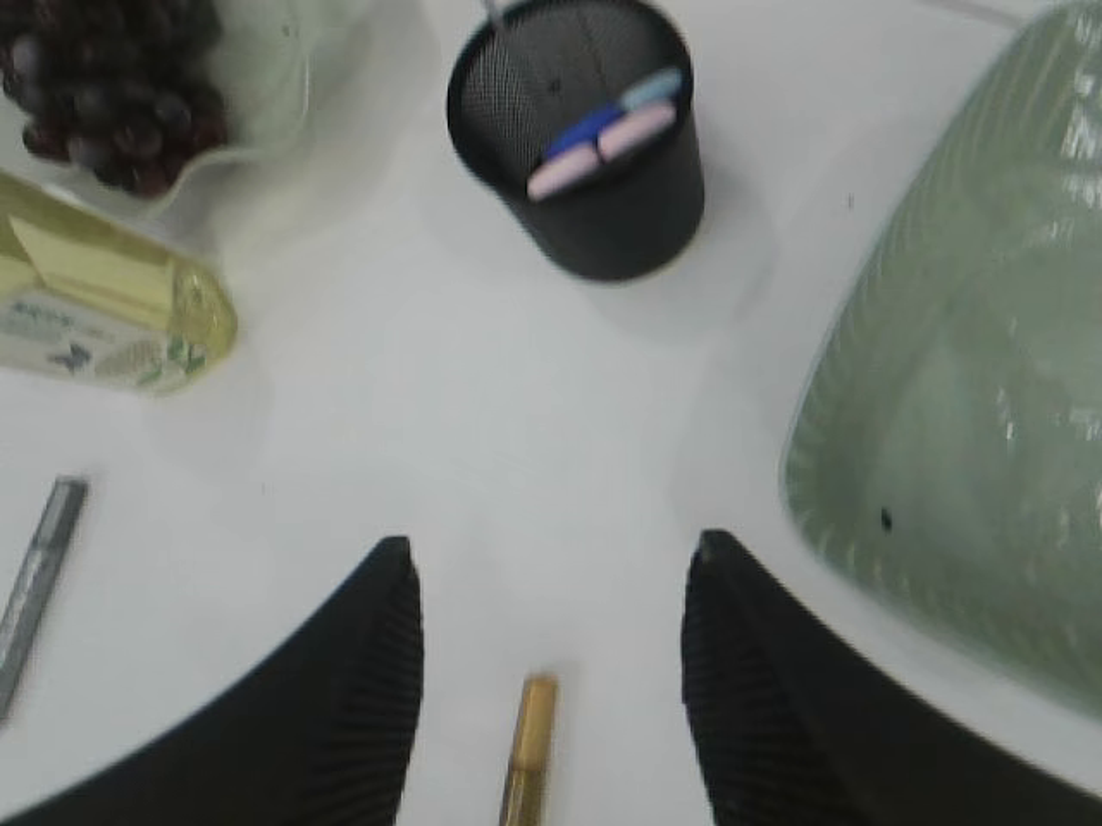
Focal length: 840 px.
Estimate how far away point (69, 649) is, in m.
0.397
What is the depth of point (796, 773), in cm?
7.2
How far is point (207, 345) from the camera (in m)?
0.385
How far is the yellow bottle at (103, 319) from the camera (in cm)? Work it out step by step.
Real size ≈ 6.6 cm
Edges: (91, 383), (122, 230)
Size in pixels = √((122 − 91)² + (383 − 230)²) = 156 px
Distance from the camera = focal length × real size / size in pixels = 840 × 6.6 / 156 = 35.5 cm
